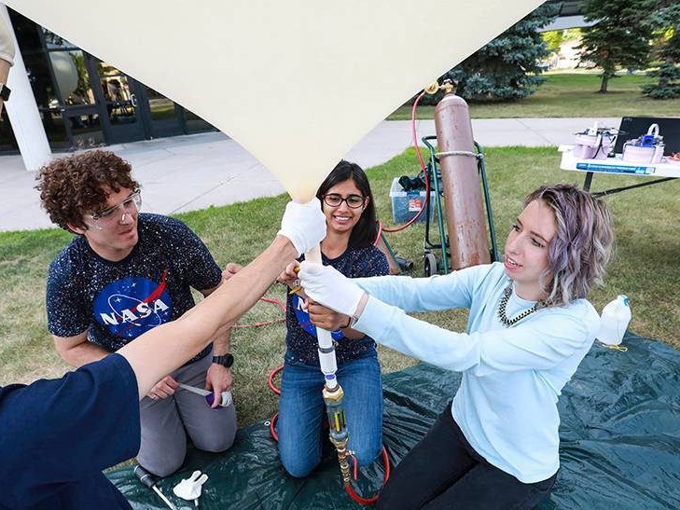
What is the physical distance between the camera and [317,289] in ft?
4.20

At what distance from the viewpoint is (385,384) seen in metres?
2.72

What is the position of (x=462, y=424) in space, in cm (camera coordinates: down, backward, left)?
(69, -179, -49)

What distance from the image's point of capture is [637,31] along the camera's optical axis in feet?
48.5

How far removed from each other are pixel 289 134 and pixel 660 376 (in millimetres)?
2772

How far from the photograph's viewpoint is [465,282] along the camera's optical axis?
1825 millimetres

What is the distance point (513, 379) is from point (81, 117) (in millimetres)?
12200

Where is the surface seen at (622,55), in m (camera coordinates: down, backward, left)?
(-6.49, -15.30, -9.19)

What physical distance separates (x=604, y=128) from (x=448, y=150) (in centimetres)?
192

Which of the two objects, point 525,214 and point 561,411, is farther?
point 561,411

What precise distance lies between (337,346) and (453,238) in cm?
166

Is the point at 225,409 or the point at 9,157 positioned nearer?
the point at 225,409

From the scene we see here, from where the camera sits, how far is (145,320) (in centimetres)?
201

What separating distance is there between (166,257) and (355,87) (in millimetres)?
1417

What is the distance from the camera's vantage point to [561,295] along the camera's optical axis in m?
1.47

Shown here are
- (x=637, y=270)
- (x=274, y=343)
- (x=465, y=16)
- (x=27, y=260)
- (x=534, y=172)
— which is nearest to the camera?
(x=465, y=16)

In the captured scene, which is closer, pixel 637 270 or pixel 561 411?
pixel 561 411

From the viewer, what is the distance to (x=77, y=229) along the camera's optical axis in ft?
5.79

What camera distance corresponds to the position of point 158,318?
2.04m

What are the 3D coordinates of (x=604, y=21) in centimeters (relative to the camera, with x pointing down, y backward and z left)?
(-743, -1501, -843)

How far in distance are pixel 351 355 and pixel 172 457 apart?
1030mm

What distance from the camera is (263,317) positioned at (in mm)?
3610

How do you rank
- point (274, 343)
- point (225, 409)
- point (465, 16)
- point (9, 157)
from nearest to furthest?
point (465, 16), point (225, 409), point (274, 343), point (9, 157)
